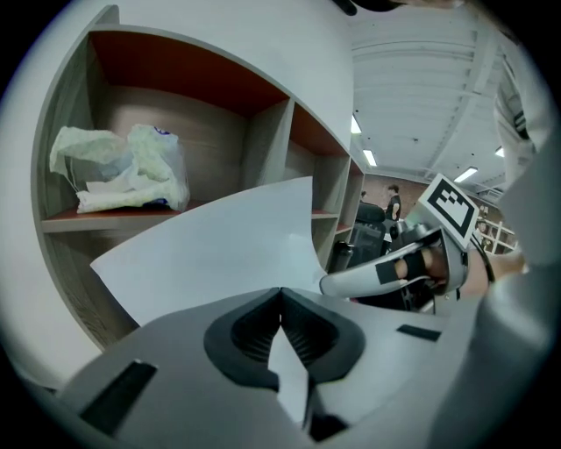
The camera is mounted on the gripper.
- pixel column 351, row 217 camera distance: 24.8 in.
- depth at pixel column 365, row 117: 76.1 in.
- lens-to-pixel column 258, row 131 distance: 9.2 in.
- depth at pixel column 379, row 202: 161.5 in.
